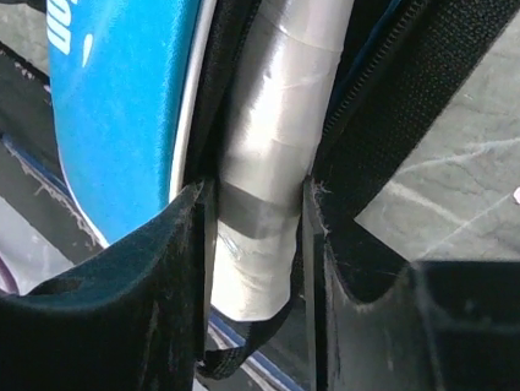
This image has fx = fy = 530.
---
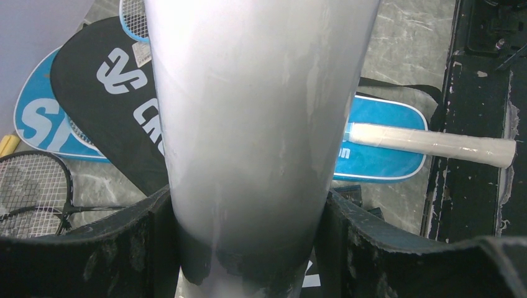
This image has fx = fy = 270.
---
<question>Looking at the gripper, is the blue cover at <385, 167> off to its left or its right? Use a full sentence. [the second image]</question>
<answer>Aligning the TCP with the blue cover at <385, 167> requires a shift to the right.</answer>
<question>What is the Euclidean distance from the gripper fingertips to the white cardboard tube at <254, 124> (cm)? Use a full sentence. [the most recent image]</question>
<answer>The separation between the fingertips and the white cardboard tube at <254, 124> measures 8.5 cm.</answer>
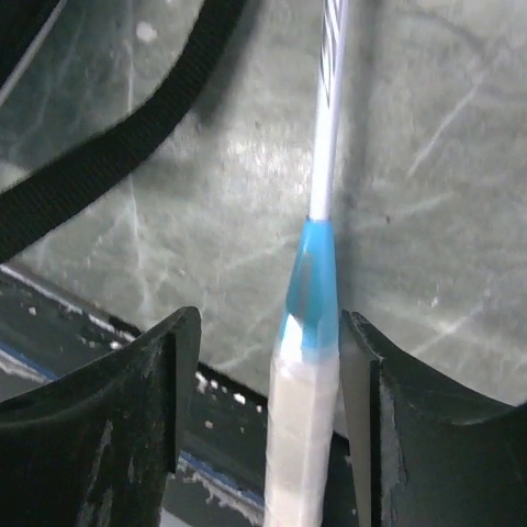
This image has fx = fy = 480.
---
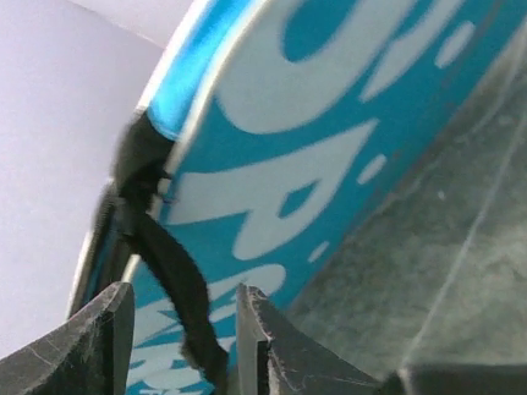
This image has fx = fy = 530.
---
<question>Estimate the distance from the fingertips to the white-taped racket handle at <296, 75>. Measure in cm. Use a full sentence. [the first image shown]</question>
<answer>The gap from the gripper tips to the white-taped racket handle at <296, 75> is around 4.1 cm.</answer>
